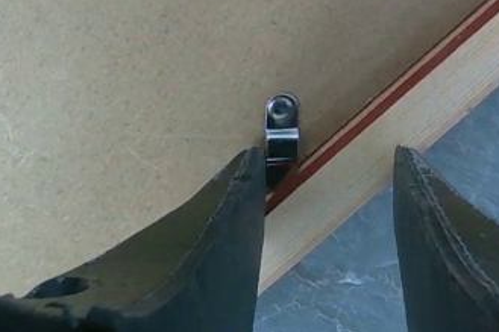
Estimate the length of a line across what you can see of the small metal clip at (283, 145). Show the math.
Actual size ≈ 2.1 cm
Edge pixels: (283, 93), (283, 178)
Apparent size = 178 - 93 = 85 px
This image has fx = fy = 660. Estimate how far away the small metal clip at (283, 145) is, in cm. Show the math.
Depth = focal length * actual size / apparent size = 660 * 2.1 / 85 = 16.3 cm
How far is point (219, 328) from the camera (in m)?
0.085
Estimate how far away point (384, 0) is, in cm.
16.0
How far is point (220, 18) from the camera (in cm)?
15.2
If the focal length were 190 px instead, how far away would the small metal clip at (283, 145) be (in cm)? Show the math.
Depth = focal length * actual size / apparent size = 190 * 2.1 / 85 = 4.7 cm
